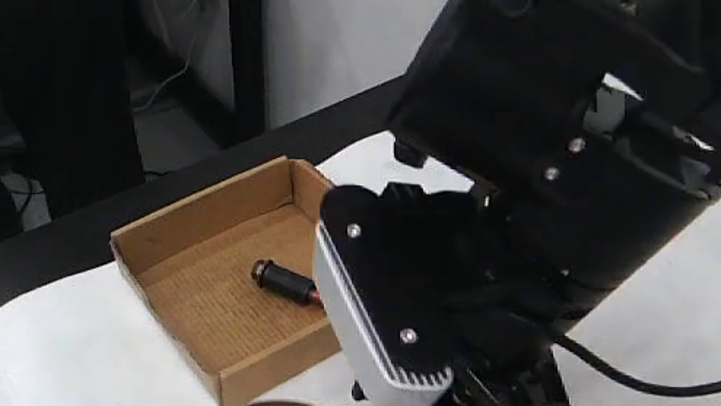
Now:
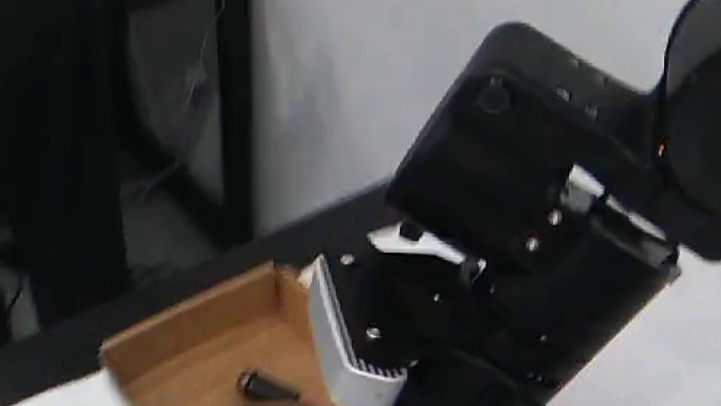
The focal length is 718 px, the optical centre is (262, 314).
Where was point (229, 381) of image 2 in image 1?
[244, 270]
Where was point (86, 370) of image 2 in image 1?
[99, 259]
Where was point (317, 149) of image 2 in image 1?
[334, 45]
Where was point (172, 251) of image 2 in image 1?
[183, 157]
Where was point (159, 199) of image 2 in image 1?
[169, 102]
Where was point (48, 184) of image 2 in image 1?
[55, 76]
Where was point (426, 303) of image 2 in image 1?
moved
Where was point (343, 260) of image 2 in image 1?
moved
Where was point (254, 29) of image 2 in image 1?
out of view
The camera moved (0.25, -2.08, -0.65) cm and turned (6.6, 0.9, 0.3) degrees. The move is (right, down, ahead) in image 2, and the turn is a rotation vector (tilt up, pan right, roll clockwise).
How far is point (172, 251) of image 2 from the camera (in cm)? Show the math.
In image 1: (183, 157)
Lens distortion: small
Corrected for the turn = (183, 157) rotated by (-6.6, -0.9, -0.3) degrees = (172, 242)
Parallax in y = 242 - 251 = -9 px, too small to triangulate
Depth by eye ~ 184.0 cm
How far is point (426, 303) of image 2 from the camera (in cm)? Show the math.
In image 1: it moved, so can't triangulate
Depth by eye ~ 30.1 cm
